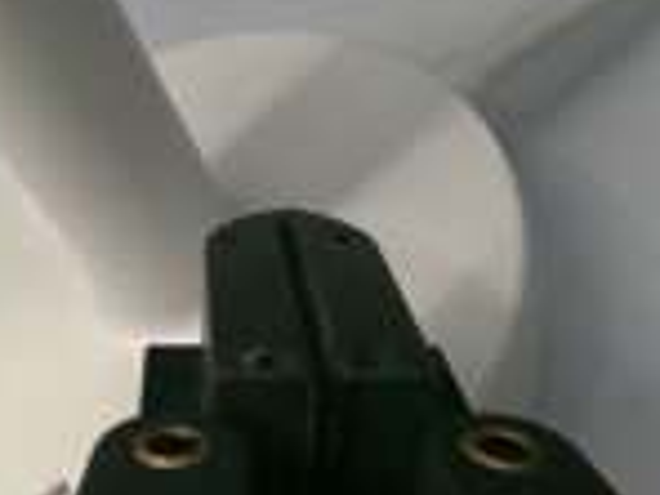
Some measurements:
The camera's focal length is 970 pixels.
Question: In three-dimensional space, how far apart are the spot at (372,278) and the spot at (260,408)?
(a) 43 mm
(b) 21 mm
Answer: b

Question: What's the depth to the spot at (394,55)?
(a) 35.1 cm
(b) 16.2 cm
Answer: b

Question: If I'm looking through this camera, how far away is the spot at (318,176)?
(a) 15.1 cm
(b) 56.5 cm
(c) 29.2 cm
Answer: a

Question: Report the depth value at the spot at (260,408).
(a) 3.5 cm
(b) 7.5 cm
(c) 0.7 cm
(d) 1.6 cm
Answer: b

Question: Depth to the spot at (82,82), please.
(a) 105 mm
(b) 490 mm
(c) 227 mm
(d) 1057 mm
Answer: a

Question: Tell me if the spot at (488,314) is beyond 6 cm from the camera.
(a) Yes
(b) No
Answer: a

